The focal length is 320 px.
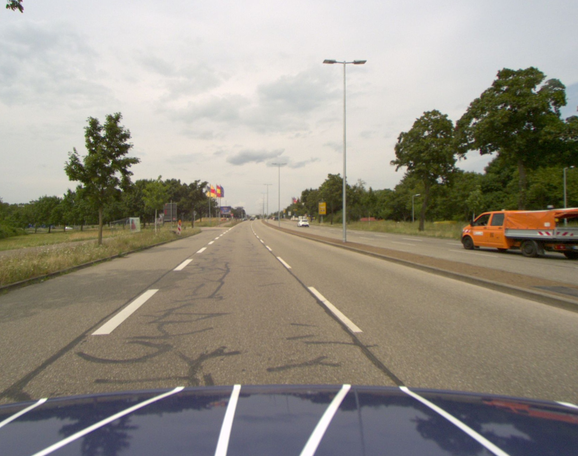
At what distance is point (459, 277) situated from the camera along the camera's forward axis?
8.65 metres

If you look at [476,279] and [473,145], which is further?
[473,145]

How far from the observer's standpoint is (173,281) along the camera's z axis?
28.5 feet

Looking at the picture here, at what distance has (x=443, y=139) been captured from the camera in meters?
33.1

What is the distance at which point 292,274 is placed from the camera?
32.3ft

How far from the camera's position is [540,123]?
2316cm

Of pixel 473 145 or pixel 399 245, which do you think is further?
pixel 473 145

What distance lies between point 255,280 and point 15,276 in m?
6.61

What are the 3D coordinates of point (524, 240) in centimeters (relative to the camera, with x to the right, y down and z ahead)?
(909, 48, 1455)

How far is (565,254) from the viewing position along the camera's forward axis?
13.0m

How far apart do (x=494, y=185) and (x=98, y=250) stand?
58.2 meters

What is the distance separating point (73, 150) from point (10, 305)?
412 inches

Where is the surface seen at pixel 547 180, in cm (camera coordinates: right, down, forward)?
(3044, -578, 4482)

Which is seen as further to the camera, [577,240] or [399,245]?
[399,245]

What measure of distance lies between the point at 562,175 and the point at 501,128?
3339cm

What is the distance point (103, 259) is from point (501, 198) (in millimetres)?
57760

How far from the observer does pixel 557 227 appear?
519 inches

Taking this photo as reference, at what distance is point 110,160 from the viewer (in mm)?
15240

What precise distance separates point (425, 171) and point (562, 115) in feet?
33.9

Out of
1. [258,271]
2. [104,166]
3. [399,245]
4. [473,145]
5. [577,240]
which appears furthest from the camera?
[473,145]

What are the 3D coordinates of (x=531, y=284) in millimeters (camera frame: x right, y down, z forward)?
(5005, 1199, 7827)

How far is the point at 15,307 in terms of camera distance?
596 centimetres

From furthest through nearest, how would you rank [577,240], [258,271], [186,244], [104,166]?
1. [186,244]
2. [104,166]
3. [577,240]
4. [258,271]
